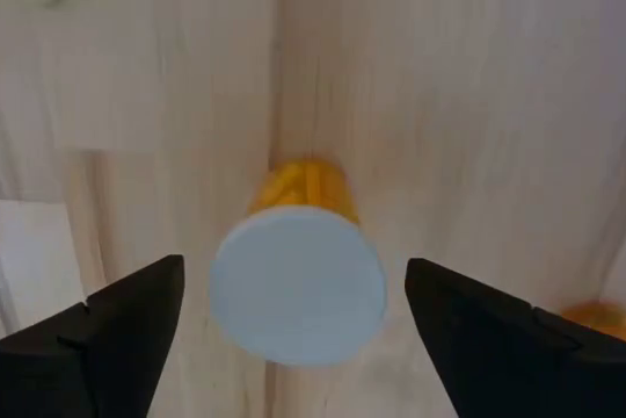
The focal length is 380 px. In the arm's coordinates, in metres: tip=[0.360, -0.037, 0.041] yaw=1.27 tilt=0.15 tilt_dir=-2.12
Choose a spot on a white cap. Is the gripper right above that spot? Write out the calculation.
White cap: pixel (297, 290)
Going straight down, the gripper lands at: (302, 278)
Offset right in the image ≈ 0.001 m
Offset up in the image ≈ 0.017 m (measured parallel to the ground, though from here the point appears below the landing spot)
Image right, in the arm's axes = (cos(yaw), sin(yaw)) = (cos(1.27), sin(1.27)) = (0.296, 0.955)
Image up, in the arm's axes = (-sin(yaw), cos(yaw)) = (-0.955, 0.296)
Move = offset right · image right + offset up · image up = 0.001 · (0.296, 0.955) + 0.017 · (-0.955, 0.296) = (-0.016, 0.006) m
Goal = tip + move = (0.360, -0.037) + (-0.016, 0.006) = (0.344, -0.031) m
Length of the move = √((-0.016)² + 0.006²) = 0.017 m
Lined up (within 0.02 m)? 0.017 < 0.02, so yes
